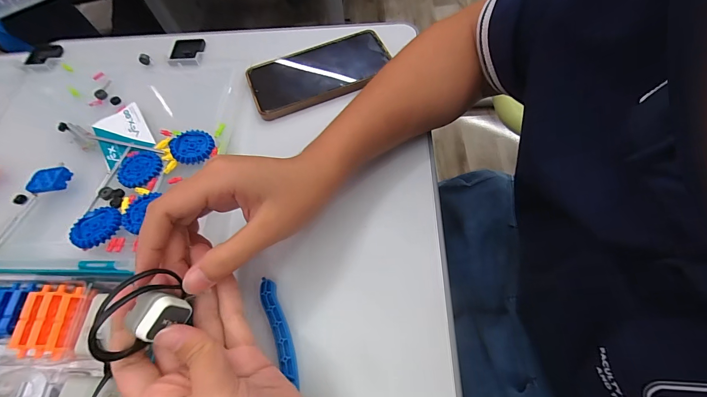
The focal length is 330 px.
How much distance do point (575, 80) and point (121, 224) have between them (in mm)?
362

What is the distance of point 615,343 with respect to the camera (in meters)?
0.199

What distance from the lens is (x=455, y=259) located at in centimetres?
40.0

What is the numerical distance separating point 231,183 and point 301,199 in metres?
0.046

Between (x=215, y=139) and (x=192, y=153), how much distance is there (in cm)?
2.7

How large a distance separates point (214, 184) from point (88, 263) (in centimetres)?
15.4

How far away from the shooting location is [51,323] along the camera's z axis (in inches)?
9.29

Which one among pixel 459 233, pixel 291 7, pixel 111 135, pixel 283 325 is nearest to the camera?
pixel 283 325

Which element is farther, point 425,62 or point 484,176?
point 484,176

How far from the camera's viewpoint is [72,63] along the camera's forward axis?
39.5cm

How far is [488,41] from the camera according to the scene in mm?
281

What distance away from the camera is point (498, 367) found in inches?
13.57

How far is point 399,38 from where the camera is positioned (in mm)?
416

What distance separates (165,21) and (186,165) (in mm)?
852

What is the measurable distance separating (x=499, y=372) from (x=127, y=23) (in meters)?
1.372

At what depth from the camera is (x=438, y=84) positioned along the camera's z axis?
278 mm

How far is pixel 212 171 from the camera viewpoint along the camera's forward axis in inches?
7.60

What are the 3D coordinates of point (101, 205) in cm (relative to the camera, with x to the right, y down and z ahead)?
(-22.7, 0.6, 29.3)

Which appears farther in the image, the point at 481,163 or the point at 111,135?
the point at 481,163

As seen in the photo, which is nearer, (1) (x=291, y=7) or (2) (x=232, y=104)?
(2) (x=232, y=104)

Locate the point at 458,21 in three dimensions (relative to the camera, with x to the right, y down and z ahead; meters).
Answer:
(0.097, -0.163, 0.299)

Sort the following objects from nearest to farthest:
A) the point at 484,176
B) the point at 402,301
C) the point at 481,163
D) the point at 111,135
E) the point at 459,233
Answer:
1. the point at 402,301
2. the point at 111,135
3. the point at 459,233
4. the point at 484,176
5. the point at 481,163

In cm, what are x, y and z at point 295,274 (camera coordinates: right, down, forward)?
(-4.9, 6.5, 27.6)
